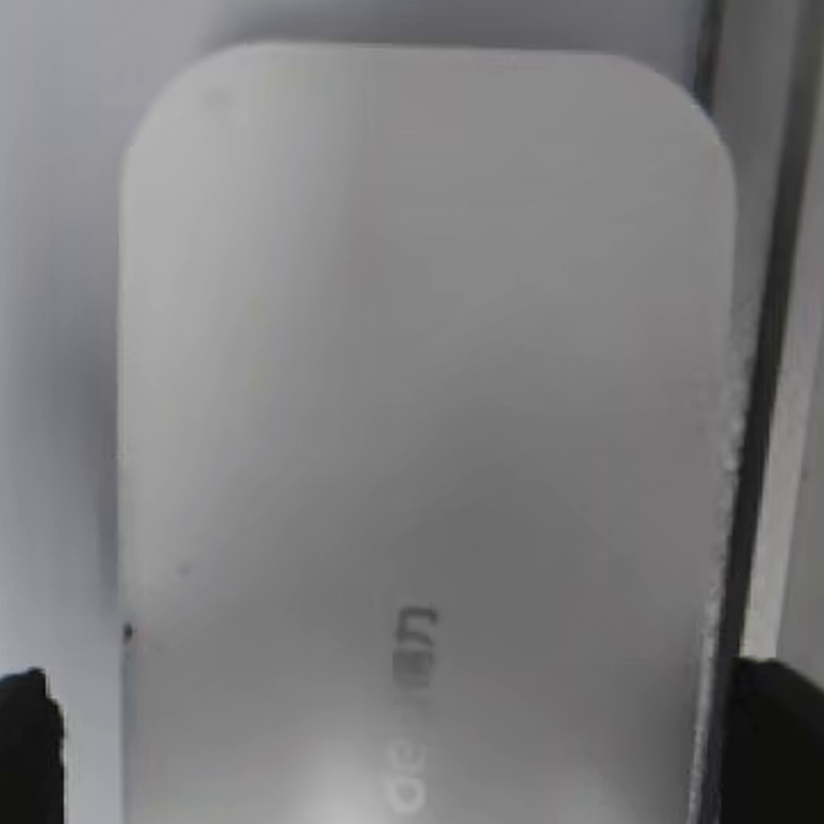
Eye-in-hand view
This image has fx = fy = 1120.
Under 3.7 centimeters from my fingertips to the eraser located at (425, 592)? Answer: yes
